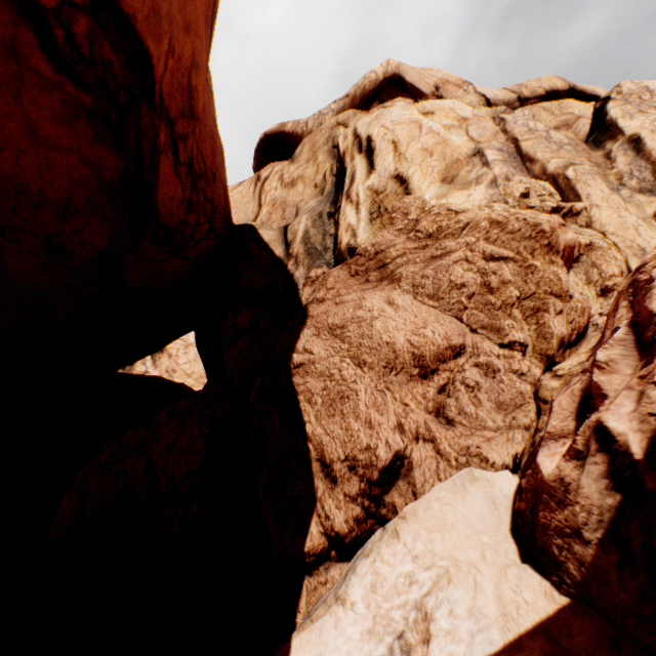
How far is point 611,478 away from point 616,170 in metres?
7.35

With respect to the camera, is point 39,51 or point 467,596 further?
point 39,51

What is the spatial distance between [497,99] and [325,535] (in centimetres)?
1747

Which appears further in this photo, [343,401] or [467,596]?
[343,401]

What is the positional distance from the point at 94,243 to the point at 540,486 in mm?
6281

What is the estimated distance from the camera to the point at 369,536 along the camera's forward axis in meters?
3.68

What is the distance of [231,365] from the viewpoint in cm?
573

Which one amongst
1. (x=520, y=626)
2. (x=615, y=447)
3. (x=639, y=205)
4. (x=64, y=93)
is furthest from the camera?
(x=639, y=205)

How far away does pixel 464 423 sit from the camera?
3713mm

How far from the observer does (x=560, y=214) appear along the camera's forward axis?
5.48m

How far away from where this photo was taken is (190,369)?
31.1m

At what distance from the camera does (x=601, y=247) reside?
502 centimetres

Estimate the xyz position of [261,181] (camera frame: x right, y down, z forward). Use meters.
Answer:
(-2.05, -4.53, 10.18)

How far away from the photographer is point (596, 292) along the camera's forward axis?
15.6ft

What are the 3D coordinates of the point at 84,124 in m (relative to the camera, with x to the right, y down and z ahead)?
(-3.08, -2.58, 4.15)

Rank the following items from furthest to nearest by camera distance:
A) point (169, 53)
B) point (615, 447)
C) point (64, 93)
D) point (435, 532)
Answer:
point (169, 53), point (64, 93), point (435, 532), point (615, 447)

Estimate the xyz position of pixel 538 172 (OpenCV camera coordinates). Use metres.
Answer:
(4.22, -3.11, 6.57)

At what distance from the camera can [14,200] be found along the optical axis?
406 cm

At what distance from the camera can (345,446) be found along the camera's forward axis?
3561 mm

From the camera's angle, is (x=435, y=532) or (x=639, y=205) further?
(x=639, y=205)

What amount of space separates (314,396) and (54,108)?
4560 millimetres

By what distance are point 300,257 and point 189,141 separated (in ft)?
9.74

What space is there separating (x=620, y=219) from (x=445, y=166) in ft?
9.94
